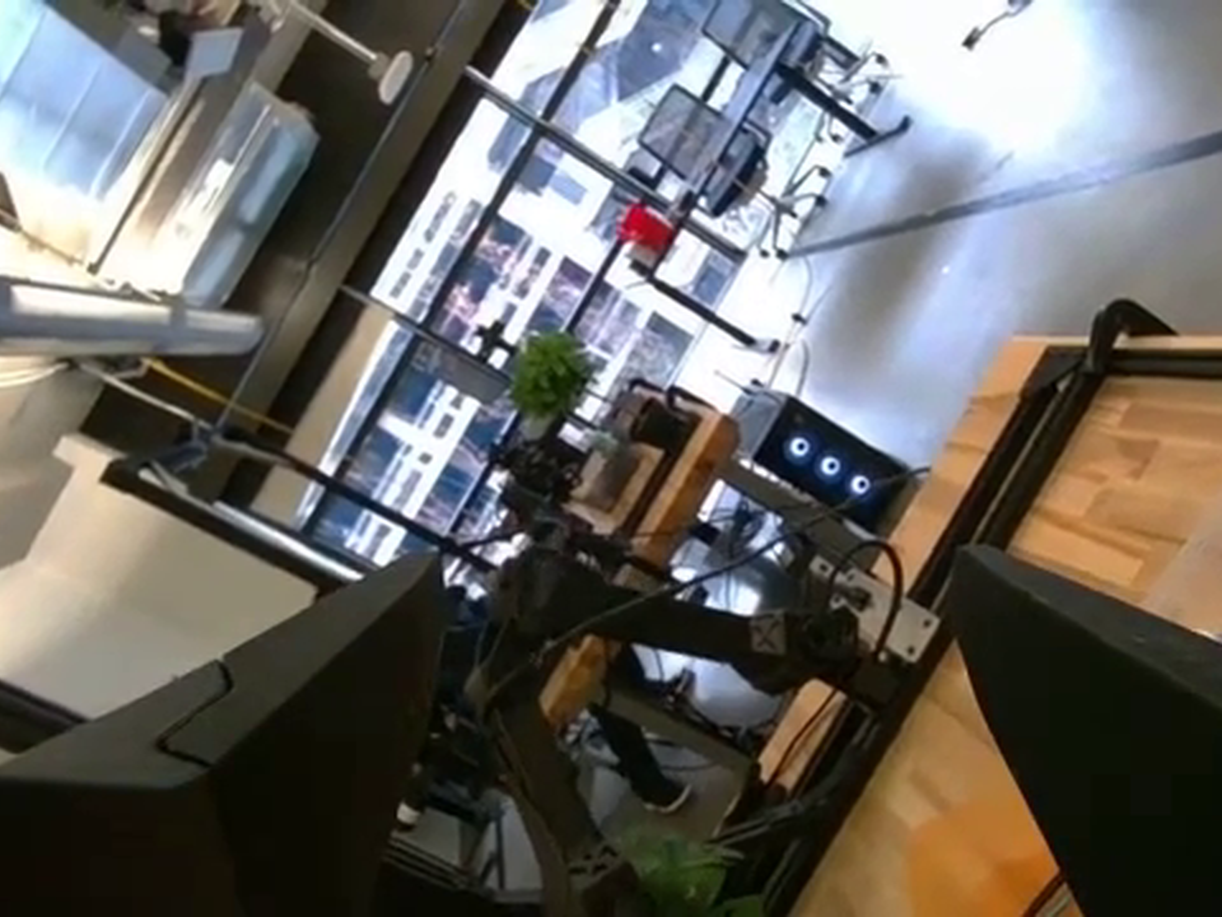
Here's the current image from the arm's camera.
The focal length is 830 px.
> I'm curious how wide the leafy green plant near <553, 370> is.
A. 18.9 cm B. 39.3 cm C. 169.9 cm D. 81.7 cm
A. 18.9 cm
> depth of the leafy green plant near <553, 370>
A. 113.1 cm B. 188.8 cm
B. 188.8 cm
